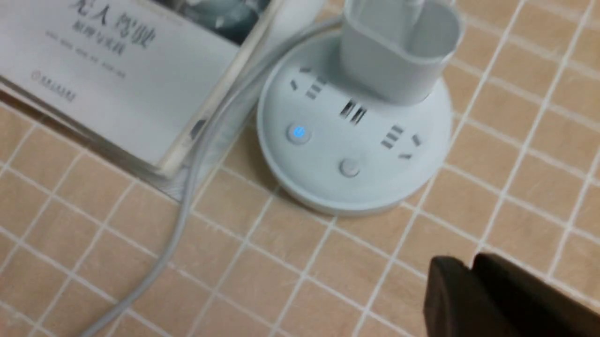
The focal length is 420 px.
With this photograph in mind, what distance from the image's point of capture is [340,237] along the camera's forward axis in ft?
1.000

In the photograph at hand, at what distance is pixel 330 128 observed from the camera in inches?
11.50

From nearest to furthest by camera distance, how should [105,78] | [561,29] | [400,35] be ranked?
[400,35] < [105,78] < [561,29]

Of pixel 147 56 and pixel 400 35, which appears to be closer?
pixel 400 35

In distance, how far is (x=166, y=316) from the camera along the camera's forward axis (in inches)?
11.59

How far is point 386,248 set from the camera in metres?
0.303

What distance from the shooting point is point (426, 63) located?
0.241 meters

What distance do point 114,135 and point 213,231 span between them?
9.4cm

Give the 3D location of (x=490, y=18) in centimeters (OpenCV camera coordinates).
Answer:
(14.9, -13.0, 35.0)

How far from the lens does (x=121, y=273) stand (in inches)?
11.91

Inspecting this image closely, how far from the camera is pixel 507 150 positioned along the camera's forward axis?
1.051 ft

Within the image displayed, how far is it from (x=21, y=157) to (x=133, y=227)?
0.108 m

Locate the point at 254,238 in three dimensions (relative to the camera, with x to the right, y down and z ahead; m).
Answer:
(-0.039, 0.045, 0.306)

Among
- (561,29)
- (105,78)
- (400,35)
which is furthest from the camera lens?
(561,29)

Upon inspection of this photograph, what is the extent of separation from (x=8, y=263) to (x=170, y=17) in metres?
0.214

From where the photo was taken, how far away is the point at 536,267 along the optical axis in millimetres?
297

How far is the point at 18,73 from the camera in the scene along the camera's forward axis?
1.008ft

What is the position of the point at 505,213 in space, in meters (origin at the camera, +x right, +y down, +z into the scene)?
(0.142, 0.027, 0.308)

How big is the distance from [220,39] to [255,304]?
19.0 centimetres

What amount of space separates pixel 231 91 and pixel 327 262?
0.470 ft

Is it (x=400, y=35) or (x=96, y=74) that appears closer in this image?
(x=400, y=35)

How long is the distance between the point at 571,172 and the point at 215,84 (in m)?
0.267
